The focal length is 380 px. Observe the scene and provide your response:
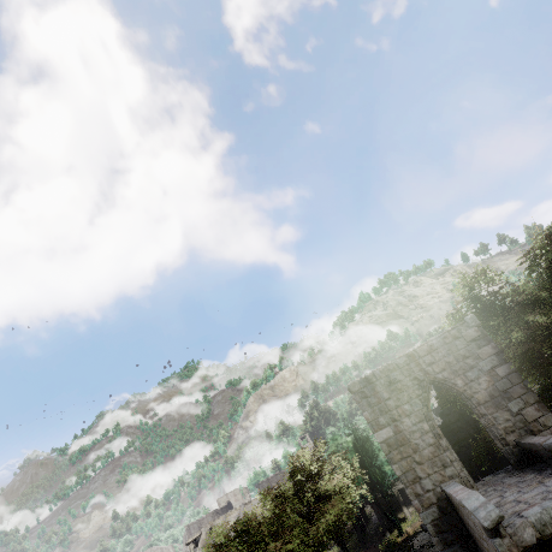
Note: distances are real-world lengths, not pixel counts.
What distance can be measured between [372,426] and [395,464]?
60.0 inches

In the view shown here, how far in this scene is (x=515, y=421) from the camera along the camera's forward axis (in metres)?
14.6

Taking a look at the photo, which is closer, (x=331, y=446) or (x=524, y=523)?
(x=524, y=523)

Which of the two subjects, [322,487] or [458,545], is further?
[322,487]

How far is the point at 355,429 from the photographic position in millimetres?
32960

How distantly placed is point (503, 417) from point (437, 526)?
4566mm

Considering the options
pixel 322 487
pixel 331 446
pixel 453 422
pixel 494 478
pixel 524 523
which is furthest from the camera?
pixel 331 446

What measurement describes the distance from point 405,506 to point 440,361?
1043 inches

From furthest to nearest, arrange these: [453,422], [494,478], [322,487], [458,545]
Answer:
[322,487] → [453,422] → [494,478] → [458,545]

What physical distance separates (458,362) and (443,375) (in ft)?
2.75

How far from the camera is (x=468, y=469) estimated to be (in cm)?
1900

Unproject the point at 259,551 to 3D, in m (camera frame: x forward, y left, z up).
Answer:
(13.76, 0.60, -9.67)

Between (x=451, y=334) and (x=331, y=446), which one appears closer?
(x=451, y=334)

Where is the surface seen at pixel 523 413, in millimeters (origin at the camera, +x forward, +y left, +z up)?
(14558, -9147, -5083)

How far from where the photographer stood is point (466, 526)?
13088 millimetres

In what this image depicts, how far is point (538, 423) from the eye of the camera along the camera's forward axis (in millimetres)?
14388

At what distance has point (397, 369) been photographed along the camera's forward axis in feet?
53.2

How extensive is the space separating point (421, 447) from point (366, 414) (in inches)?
89.8

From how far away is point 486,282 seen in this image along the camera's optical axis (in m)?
16.4

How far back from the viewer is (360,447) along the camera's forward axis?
109 ft

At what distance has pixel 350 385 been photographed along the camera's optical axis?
16376 millimetres

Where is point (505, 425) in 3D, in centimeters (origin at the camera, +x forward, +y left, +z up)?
(1460, -851, -555)

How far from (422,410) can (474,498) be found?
581 centimetres
